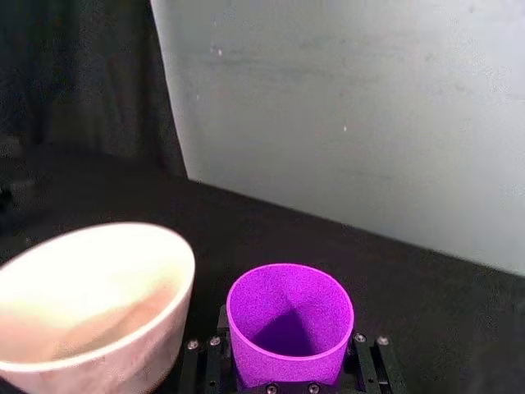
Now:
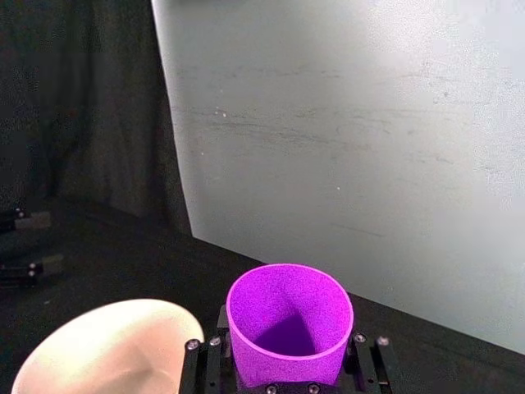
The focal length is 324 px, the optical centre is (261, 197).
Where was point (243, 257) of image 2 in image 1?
[239, 195]
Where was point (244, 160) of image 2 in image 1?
[243, 102]
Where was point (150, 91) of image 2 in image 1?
[137, 26]
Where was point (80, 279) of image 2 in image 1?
[67, 222]
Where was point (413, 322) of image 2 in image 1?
[430, 255]
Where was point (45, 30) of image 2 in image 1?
out of view
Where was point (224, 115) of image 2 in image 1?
[219, 52]
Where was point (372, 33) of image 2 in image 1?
out of view
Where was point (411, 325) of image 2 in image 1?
[427, 259]
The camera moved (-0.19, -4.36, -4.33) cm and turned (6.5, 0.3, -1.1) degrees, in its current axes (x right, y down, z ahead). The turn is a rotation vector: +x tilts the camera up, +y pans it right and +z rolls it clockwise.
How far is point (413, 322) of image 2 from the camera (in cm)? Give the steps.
Same point in image 1: (430, 255)
Lens distortion: small
Corrected for the turn = (430, 255) rotated by (-6.5, -0.3, 1.1) degrees = (431, 297)
Disparity in y = 297 - 322 = -25 px
Pixels from centre = 297 - 197 = 100 px
Depth = (focal length * move down - pixels from centre * move ahead) / disparity = (324 * (-4.36) - 100 * (-4.33)) / (-25) = (-1412.64 - (-433)) / (-25) = -979.64 / (-25) = 39.2 cm
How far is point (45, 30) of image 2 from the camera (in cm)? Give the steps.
Same point in image 1: out of view, so can't triangulate
Estimated depth ≈ 69.8 cm
